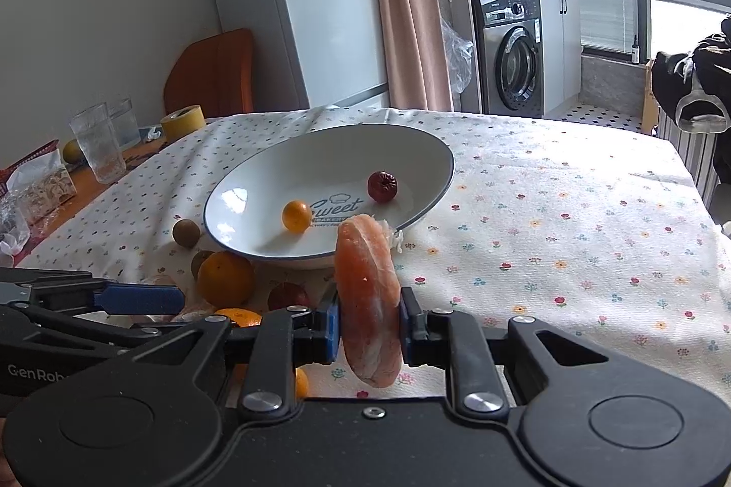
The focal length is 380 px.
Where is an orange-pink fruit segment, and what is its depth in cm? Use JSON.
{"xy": [368, 269], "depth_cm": 12.4}
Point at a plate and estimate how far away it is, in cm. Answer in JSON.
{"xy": [261, 198], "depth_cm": 33.5}
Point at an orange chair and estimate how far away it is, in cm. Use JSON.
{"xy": [211, 71], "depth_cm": 117.2}
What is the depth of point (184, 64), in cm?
122.1
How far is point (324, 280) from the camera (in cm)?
25.2
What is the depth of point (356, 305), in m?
0.119
